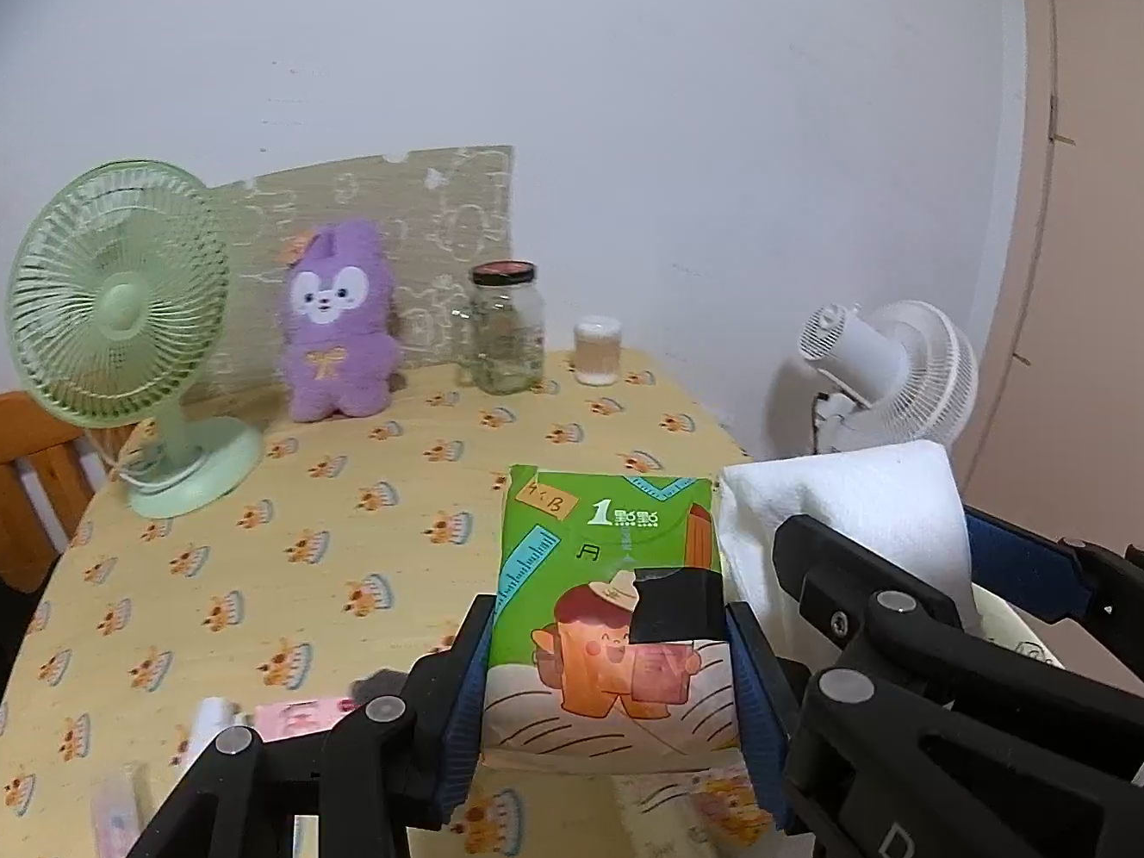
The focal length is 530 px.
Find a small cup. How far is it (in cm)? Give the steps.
Pixel: (594, 335)
Endpoints: (596, 385), (598, 315)
Size in the image = √((598 - 596)² + (385 - 315)²) = 70 px
True size ≈ 8.2 cm
Depth = focal length × true size / size in the image = 530 × 8.2 / 70 = 62.1 cm
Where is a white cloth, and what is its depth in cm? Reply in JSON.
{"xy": [892, 498], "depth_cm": 11.6}
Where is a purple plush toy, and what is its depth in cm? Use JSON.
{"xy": [341, 354], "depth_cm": 49.7}
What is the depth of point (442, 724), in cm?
7.3
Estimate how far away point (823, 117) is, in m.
0.62
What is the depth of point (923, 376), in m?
0.65
